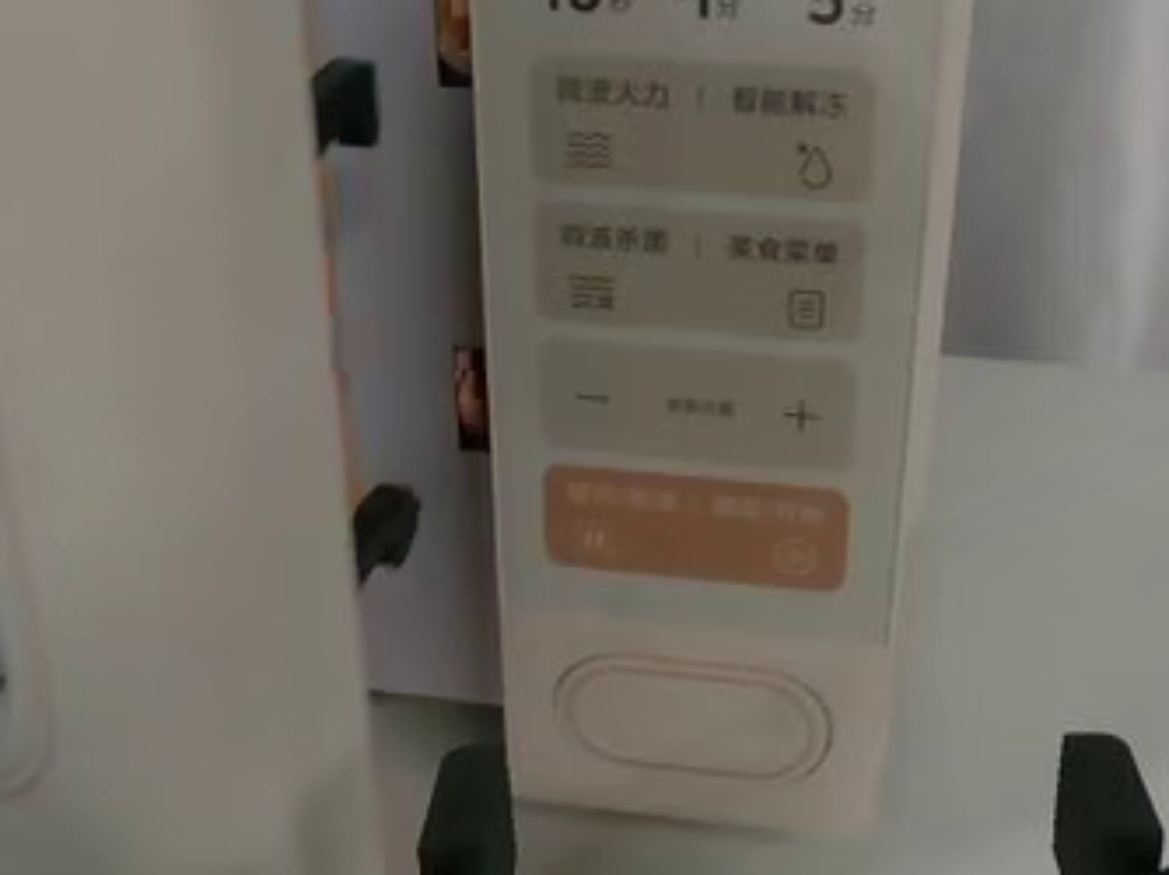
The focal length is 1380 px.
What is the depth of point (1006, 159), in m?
0.605
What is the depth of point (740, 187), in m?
0.237
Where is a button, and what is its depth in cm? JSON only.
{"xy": [691, 708], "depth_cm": 28.4}
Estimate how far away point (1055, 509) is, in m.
0.443
